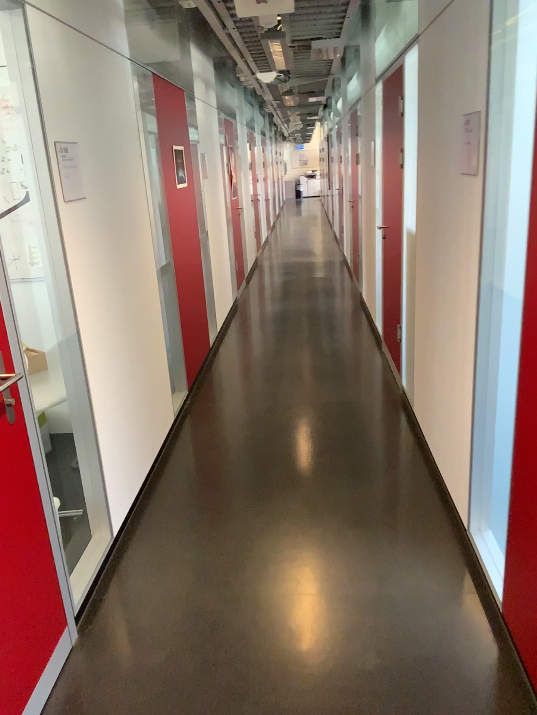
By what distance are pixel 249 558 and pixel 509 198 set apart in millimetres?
1717

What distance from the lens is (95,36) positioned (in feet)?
8.43

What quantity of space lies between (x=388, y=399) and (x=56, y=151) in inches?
106

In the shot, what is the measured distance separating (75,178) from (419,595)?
2.03m

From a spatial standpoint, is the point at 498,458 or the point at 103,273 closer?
the point at 498,458

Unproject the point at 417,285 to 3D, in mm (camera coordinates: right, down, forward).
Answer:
(809, -351, 3217)

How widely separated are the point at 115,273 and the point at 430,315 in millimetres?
1525

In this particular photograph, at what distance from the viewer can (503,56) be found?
6.31 ft

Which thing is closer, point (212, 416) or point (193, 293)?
point (212, 416)

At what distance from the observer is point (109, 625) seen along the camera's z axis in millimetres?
2172

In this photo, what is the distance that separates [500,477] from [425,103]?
1853mm

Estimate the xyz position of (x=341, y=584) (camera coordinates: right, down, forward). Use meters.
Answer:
(0.29, 0.91, 2.31)

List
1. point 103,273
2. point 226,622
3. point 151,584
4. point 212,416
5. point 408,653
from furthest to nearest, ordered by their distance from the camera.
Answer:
point 212,416, point 103,273, point 151,584, point 226,622, point 408,653

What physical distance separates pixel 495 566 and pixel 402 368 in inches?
84.1

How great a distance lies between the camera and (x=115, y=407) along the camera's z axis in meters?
2.62

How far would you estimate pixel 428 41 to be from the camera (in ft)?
9.28

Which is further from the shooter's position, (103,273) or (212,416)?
(212,416)

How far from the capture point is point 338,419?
3781 mm

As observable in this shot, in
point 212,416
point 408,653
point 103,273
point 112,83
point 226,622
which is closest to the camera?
point 408,653

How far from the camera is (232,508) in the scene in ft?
9.38

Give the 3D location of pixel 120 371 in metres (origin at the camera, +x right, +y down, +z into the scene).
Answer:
(-0.68, 0.10, 2.74)

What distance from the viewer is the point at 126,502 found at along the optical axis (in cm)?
277

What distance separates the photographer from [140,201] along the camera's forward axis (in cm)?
323
